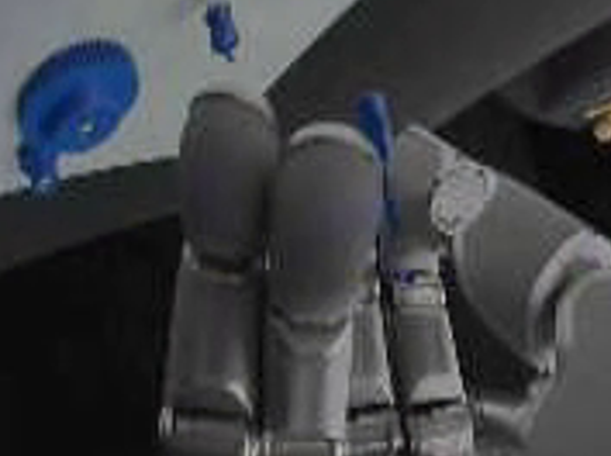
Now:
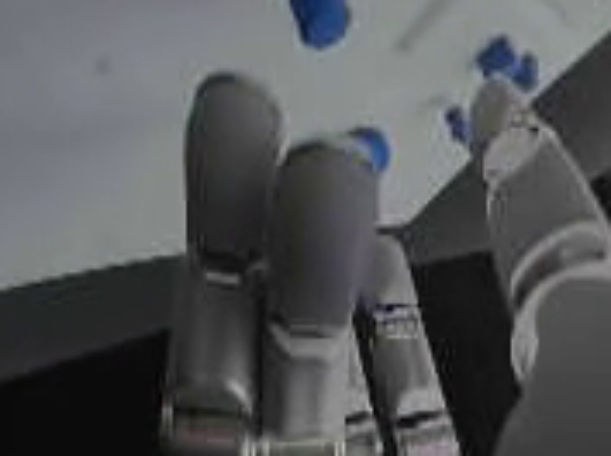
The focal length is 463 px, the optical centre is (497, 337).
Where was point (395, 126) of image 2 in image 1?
[148, 37]
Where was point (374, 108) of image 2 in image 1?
[105, 17]
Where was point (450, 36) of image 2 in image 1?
out of view
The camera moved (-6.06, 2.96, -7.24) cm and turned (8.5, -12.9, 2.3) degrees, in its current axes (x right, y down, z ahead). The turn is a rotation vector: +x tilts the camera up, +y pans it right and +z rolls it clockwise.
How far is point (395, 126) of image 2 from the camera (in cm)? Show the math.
Same point in image 1: (148, 37)
Lens distortion: too large to triangulate
Estimated depth ~ 28.5 cm
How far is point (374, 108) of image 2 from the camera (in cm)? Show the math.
Same point in image 1: (105, 17)
Lens distortion: too large to triangulate
Estimated depth ~ 25.4 cm
